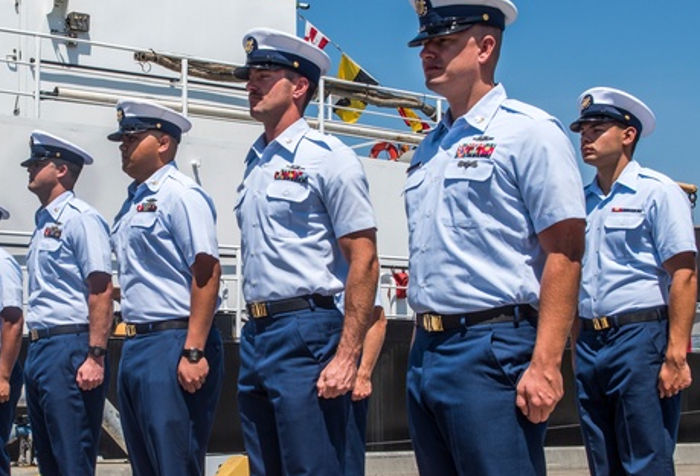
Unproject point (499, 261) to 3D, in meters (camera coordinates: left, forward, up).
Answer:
(-0.39, 3.61, -0.06)

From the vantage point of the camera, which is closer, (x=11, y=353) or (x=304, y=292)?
(x=304, y=292)

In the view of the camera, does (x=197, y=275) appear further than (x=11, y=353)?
No

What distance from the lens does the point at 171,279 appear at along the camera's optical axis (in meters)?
5.19

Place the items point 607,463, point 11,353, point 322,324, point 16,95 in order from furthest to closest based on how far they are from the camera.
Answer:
1. point 16,95
2. point 11,353
3. point 607,463
4. point 322,324

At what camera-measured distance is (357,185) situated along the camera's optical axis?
175 inches

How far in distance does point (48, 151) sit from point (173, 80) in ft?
23.0

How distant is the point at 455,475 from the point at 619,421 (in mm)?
1726

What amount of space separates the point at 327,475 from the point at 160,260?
4.31 feet

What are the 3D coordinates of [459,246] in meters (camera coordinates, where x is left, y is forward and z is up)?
(-0.29, 3.64, -0.02)

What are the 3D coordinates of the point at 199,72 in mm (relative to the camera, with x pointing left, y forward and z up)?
(1550, 13848, 1699)

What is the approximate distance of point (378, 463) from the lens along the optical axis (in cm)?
1285

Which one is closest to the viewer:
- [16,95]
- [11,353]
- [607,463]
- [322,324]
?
[322,324]

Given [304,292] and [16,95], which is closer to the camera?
[304,292]

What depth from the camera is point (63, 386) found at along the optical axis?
19.5 ft

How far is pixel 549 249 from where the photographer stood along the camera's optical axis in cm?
359

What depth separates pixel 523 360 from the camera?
355 centimetres

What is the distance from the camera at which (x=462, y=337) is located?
3.59 meters

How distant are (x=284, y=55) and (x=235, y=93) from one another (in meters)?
9.89

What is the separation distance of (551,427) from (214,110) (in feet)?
16.2

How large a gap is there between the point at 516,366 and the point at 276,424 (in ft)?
3.60

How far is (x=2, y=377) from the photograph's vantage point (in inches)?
260

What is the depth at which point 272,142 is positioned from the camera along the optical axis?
460cm
